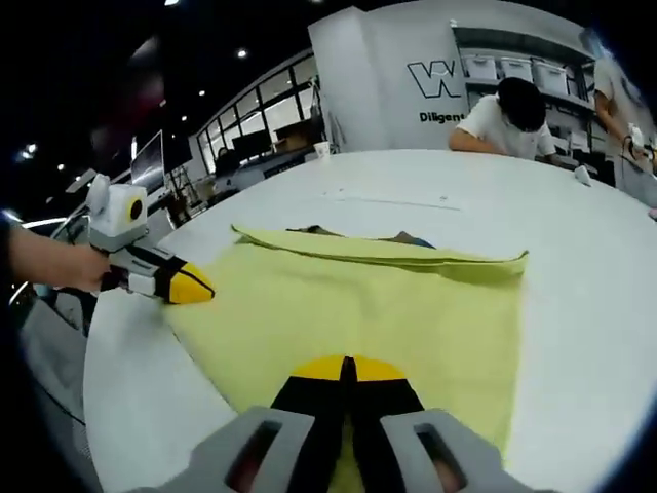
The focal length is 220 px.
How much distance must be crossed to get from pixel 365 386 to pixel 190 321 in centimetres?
19.3

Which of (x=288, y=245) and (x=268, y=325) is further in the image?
(x=288, y=245)

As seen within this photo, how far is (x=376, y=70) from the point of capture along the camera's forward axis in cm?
173.5

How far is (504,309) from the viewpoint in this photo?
12.0 centimetres

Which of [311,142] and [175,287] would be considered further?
[311,142]

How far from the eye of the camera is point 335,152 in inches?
93.21

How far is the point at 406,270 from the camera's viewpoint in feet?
0.59

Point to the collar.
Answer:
[308, 230]

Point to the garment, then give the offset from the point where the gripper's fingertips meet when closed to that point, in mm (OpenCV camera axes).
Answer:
(380, 298), offset (20, -23, 33)

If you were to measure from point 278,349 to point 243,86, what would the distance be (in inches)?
201.36

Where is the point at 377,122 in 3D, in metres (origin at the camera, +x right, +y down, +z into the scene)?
(0.431, -1.506, 2.111)

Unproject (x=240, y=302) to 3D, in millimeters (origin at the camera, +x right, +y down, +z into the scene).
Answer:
(-95, 46, 191)

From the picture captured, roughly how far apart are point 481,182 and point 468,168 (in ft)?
0.41

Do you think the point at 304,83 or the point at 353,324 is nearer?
the point at 353,324

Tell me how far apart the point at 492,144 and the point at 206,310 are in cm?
102.5

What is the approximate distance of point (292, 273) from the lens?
0.703ft

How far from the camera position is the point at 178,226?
78.9 centimetres

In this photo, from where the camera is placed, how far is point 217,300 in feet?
0.66

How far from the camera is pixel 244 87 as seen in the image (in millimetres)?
3256
